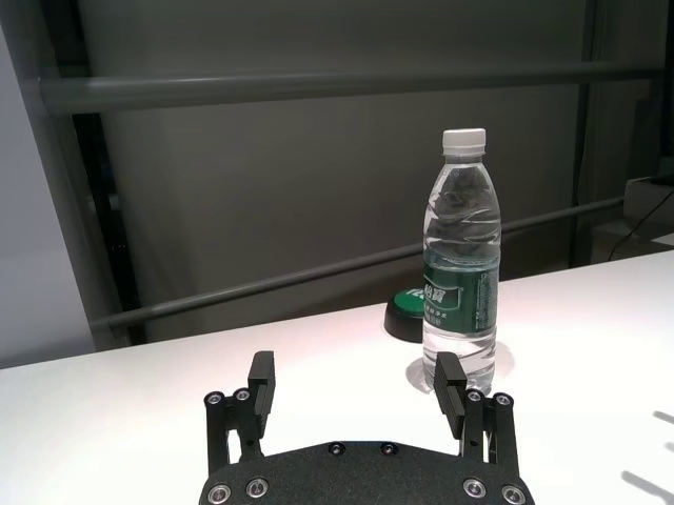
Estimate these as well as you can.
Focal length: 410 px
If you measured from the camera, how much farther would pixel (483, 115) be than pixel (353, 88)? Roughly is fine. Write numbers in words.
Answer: Thirty-nine centimetres
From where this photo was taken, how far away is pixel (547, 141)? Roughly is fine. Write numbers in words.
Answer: One hundred twenty-four centimetres
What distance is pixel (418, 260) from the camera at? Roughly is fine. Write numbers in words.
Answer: One hundred sixteen centimetres
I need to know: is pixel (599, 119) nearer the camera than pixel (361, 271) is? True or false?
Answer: False
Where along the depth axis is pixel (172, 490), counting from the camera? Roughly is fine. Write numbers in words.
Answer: Twenty-nine centimetres
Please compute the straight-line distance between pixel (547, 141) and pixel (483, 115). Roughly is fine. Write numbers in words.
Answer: Twenty-seven centimetres
